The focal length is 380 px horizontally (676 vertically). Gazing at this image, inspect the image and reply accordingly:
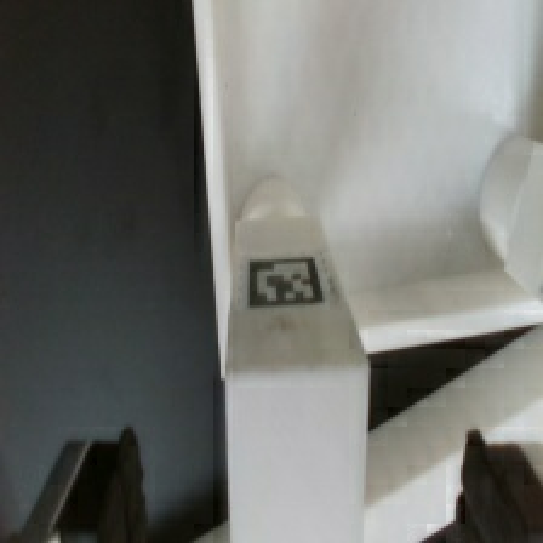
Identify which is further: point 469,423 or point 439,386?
point 439,386

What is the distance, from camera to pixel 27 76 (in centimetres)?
16.6

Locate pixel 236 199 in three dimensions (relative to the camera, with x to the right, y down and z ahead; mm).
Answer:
(-18, -18, 177)

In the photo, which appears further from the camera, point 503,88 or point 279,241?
point 503,88

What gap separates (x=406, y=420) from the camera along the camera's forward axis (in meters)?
0.199

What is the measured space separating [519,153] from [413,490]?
98 millimetres

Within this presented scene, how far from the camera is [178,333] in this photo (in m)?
0.190

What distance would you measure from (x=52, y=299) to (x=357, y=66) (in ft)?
0.510

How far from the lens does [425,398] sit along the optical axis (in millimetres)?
203

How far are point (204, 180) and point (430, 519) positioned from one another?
0.455 ft

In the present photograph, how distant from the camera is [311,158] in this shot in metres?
0.177

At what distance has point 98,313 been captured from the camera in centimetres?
18.6

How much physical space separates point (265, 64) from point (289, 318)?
0.312 ft

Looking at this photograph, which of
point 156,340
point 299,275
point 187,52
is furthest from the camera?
point 156,340

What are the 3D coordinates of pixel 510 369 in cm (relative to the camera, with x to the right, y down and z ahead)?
(11.6, 2.8, 19.0)

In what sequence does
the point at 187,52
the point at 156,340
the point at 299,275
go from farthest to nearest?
the point at 156,340
the point at 187,52
the point at 299,275

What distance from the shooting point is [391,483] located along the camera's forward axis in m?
0.181

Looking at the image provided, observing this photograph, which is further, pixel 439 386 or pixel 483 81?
pixel 439 386

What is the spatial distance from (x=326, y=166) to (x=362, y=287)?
0.039 metres

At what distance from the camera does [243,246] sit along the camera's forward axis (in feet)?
0.411

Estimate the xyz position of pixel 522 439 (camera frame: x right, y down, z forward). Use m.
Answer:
(0.114, 0.045, 0.177)

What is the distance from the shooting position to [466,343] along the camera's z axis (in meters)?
0.200

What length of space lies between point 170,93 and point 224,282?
5.6 cm
